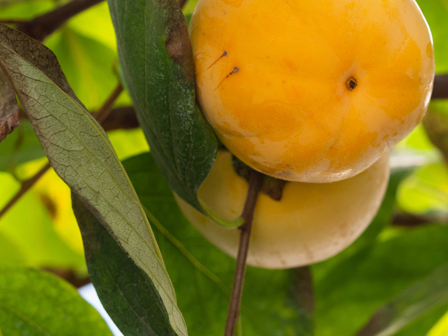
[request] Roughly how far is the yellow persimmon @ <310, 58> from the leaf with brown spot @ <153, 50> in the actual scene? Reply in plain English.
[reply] 1.8 inches
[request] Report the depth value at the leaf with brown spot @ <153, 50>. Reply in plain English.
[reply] 11.0 inches, roughly.
